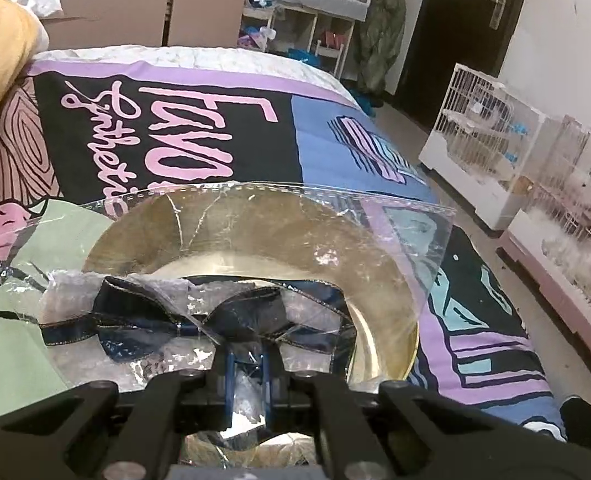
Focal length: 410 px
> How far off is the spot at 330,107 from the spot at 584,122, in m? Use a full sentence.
The vector from the spot at 584,122 to the spot at 330,107 has a length of 1.619 m.
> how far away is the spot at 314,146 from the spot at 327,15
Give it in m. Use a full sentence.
The direct distance between the spot at 327,15 and the spot at 314,146 works out to 2.145 m.
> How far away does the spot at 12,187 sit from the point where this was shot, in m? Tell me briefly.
The depth of the spot at 12,187 is 0.404 m.
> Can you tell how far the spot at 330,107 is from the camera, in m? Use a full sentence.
From the viewpoint of this photo, the spot at 330,107 is 0.819 m away.
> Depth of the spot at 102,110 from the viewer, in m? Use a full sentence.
The camera sees the spot at 102,110 at a depth of 0.600 m.
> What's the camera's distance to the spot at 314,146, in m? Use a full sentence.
Along the camera's viewing axis, the spot at 314,146 is 0.660 m out.
